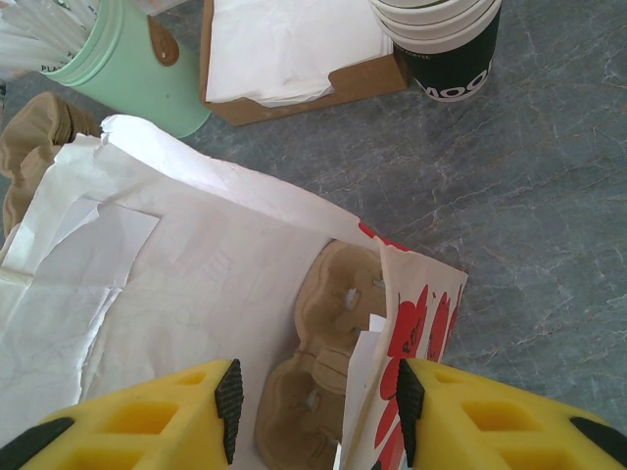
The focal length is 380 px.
**To narrow the gap between the green cup and the brown cup carrier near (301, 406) by nudging only the brown cup carrier, which side of the brown cup carrier do you touch, left or right, in the camera's view?**
right

**Suppose someone mistakenly exchanged the positions of the green cup and the brown cup carrier. Would the green cup end up on the right or left of the brown cup carrier from this camera's view?**
right

